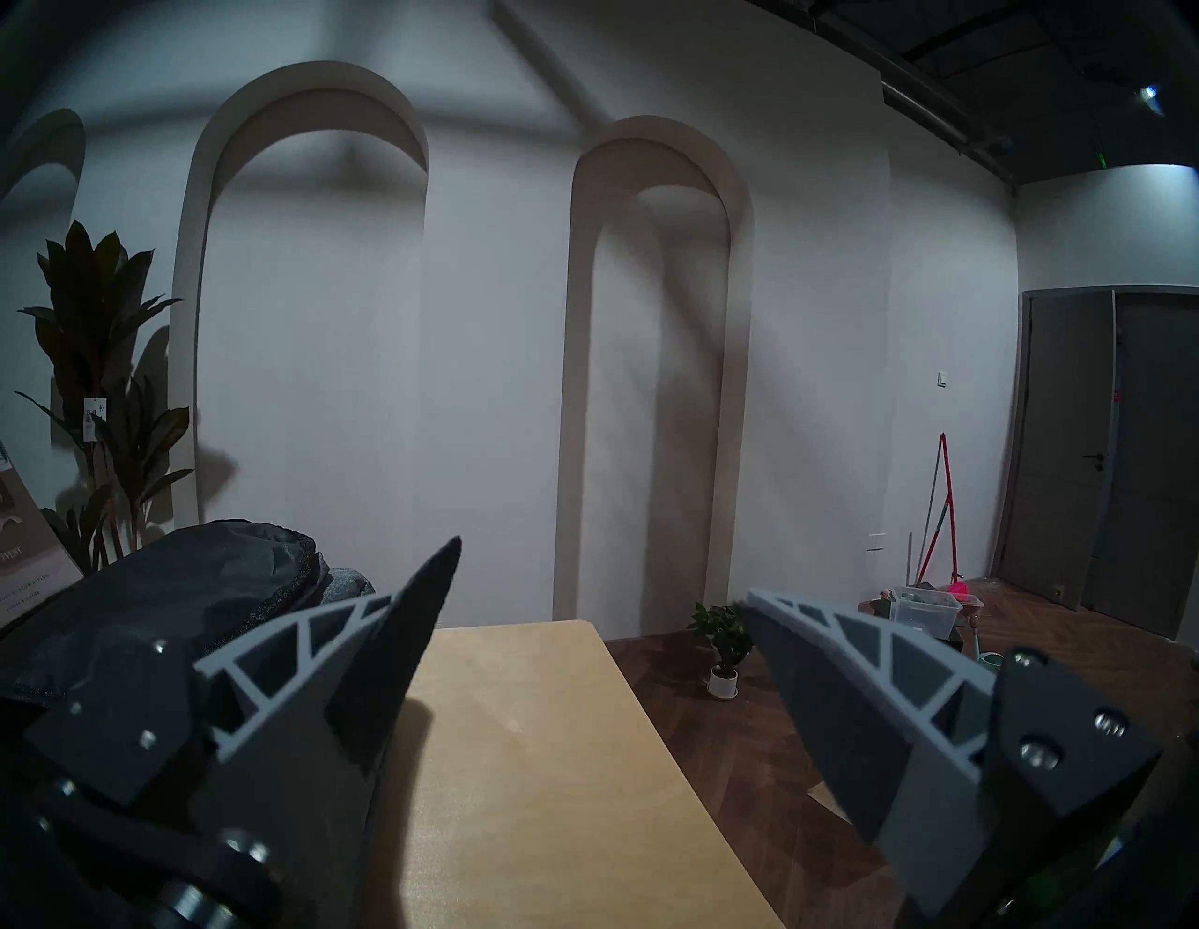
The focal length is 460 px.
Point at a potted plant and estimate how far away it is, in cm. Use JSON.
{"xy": [722, 624], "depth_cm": 174.0}
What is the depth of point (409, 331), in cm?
160.9
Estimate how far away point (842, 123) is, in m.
1.880
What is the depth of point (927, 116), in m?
2.229
